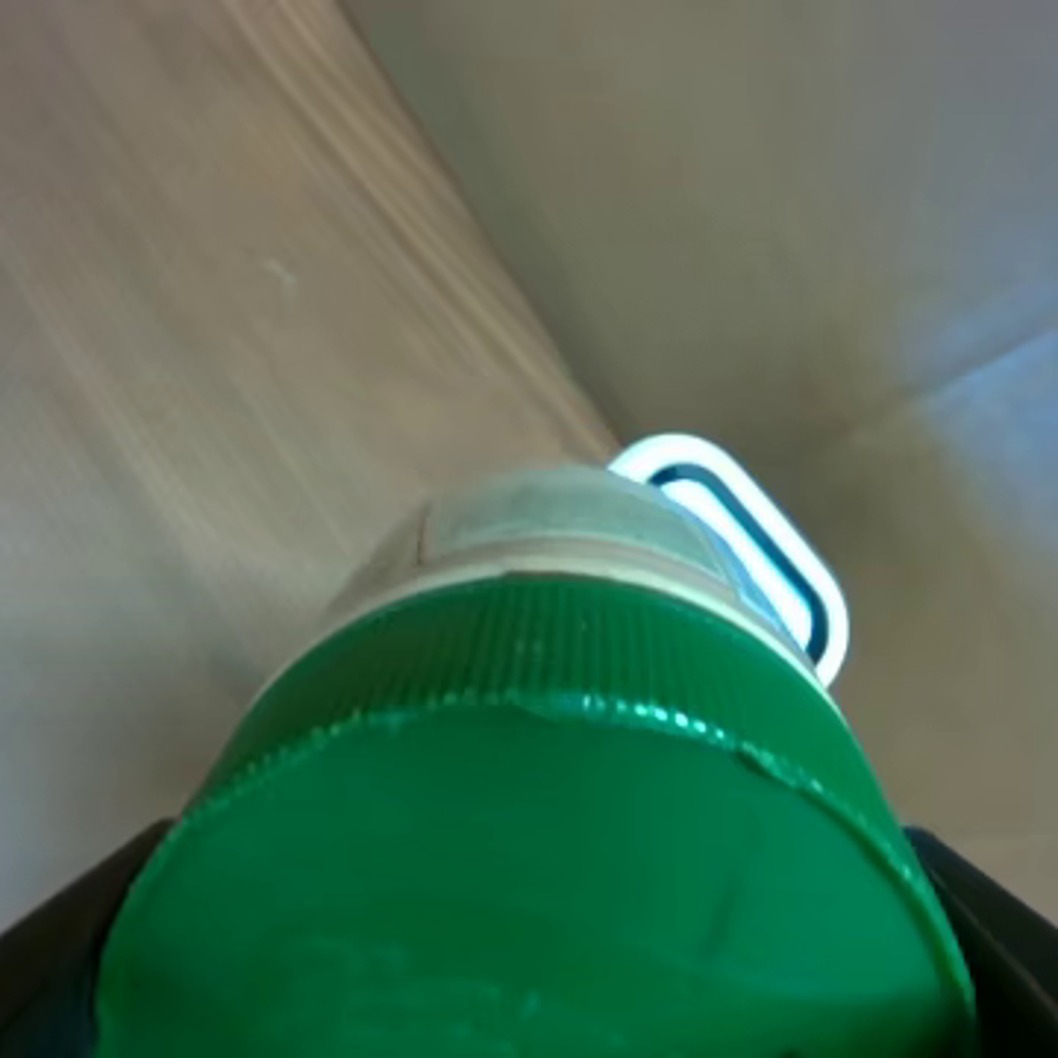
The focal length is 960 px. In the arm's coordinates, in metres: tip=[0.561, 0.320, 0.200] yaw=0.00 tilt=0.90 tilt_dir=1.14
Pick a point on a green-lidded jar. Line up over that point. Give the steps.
Green-lidded jar: pixel (536, 841)
Spot straight below the gripper: (548, 875)
Gap right in the picture: about -0.015 m
Gap up in the picture: about 0.002 m
Picture right, in the arm's axes = (cos(yaw), sin(yaw)) = (cos(0.00), sin(0.00)) = (1.000, 0.000)
Picture up, in the arm's axes = (-sin(yaw), cos(yaw)) = (0.000, 1.000)
Move = gap right * picture right + gap up * picture up = -0.015 * (1.000, 0.000) + 0.002 * (0.000, 1.000) = (-0.015, 0.002) m
New position = tip + move = (0.561, 0.320) + (-0.015, 0.002) = (0.546, 0.322) m
Length of the move = sqrt((-0.015)^2 + 0.002^2) = 0.015 m
Lined up to begin with (within 0.02 m)? 0.015 < 0.02, so yes
